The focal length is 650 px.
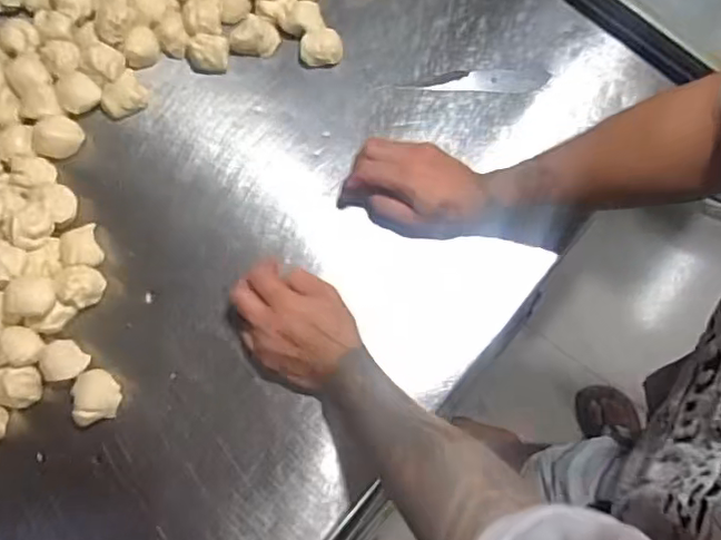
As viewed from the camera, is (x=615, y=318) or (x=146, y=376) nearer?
(x=146, y=376)

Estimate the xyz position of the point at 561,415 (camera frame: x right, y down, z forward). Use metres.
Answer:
(0.438, 0.317, 1.391)

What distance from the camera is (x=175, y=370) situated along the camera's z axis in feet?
2.17

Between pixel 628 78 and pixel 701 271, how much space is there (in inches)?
32.99

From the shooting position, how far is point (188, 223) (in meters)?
0.69

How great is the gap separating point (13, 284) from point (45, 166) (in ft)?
0.43

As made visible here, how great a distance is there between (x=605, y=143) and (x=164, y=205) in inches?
17.49

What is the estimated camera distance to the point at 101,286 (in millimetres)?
653

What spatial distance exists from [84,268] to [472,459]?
0.42 m

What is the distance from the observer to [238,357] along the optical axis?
656mm

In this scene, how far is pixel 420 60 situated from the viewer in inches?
28.55

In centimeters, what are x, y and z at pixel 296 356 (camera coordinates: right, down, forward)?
(-5.9, 8.0, 60.5)

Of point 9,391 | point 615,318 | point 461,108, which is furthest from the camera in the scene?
point 615,318

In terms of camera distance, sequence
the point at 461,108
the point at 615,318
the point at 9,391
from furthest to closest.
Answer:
the point at 615,318 > the point at 461,108 > the point at 9,391

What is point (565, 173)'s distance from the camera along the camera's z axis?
557 mm

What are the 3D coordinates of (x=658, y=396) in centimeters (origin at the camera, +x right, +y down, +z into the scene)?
(48.6, 20.7, 103.5)

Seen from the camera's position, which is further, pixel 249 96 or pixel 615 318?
pixel 615 318

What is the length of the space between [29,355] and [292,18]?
0.44 metres

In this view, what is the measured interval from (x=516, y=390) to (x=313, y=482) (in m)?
0.88

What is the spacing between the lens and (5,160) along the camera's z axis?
0.69 m

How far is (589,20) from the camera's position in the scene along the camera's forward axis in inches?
28.70

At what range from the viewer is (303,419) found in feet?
2.11

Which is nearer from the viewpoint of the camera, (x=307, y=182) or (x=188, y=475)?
(x=188, y=475)
